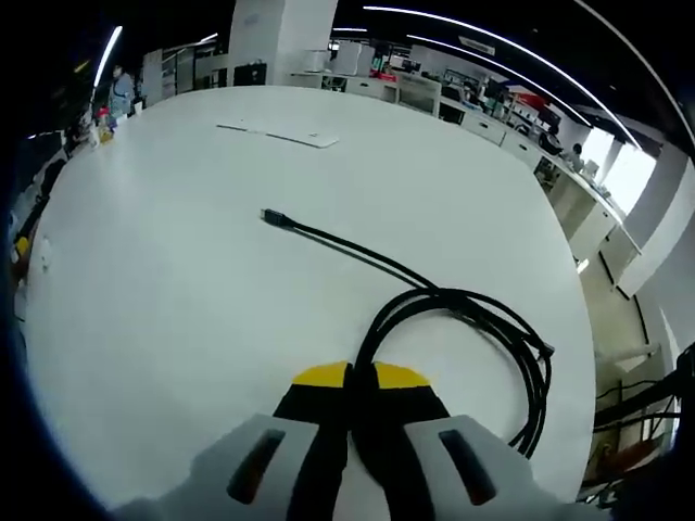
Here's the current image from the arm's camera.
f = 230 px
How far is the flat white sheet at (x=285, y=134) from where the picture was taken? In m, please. 0.341m
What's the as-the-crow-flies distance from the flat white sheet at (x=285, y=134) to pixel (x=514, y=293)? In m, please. 0.412m
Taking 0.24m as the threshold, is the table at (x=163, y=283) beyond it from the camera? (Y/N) N
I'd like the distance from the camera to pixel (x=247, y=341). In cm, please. 12.5cm
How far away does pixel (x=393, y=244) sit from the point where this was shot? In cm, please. 20.0cm
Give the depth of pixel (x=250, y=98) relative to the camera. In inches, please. 23.5in
